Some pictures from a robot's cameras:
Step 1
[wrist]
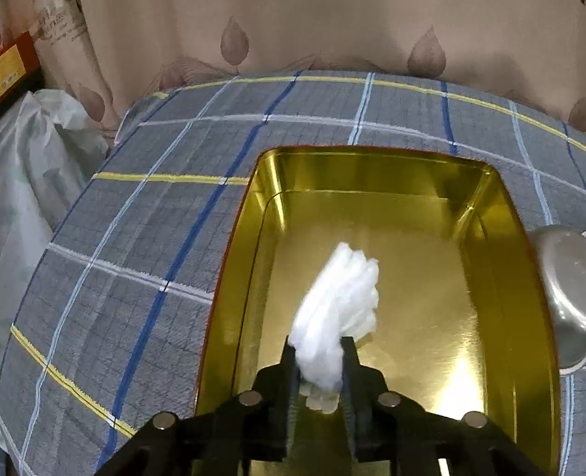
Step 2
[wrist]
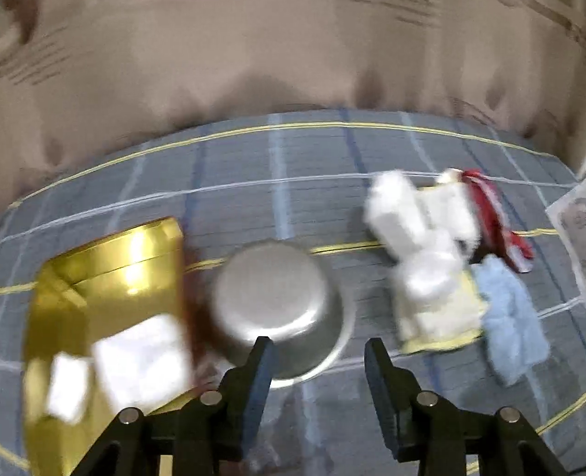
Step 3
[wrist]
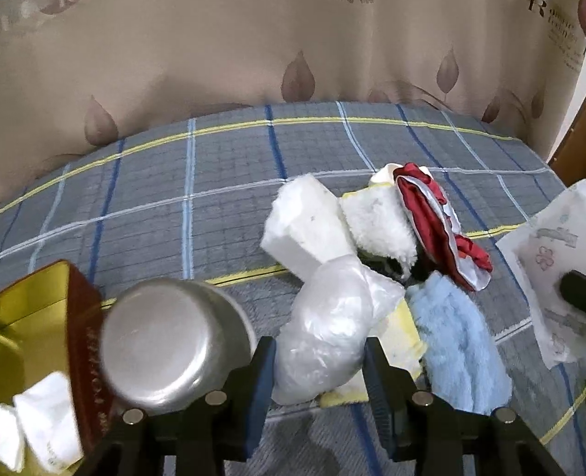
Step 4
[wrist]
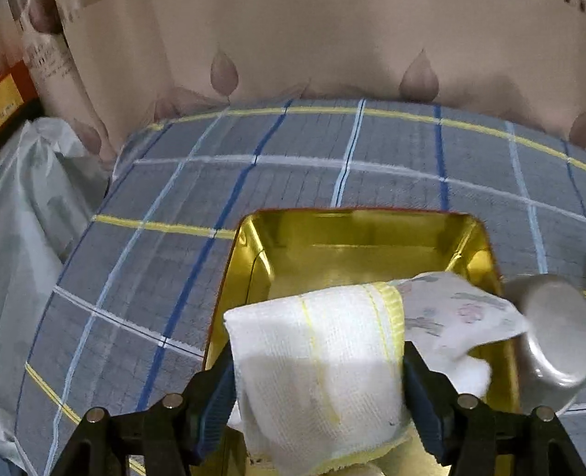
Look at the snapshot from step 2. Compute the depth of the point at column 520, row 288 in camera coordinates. about 184 millimetres
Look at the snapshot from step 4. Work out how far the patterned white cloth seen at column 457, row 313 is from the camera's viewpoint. about 134 millimetres
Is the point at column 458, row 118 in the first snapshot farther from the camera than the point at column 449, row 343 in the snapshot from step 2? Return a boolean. true
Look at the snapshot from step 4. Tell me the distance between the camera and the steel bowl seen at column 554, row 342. about 112 millimetres
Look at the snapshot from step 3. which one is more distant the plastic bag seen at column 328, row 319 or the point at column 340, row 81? the point at column 340, row 81
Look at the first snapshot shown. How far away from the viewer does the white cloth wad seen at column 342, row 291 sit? about 116 millimetres
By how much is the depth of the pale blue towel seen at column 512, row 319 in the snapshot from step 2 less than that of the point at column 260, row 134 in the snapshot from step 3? 166 millimetres
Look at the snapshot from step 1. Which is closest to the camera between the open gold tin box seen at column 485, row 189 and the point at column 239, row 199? the open gold tin box seen at column 485, row 189
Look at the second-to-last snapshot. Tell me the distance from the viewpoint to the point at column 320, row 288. about 122 millimetres
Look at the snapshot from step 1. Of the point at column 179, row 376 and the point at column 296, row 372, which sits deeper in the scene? the point at column 179, row 376
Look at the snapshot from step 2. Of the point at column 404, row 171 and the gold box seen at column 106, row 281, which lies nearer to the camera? the gold box seen at column 106, row 281
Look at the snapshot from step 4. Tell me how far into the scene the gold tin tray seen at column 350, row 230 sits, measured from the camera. about 205 millimetres
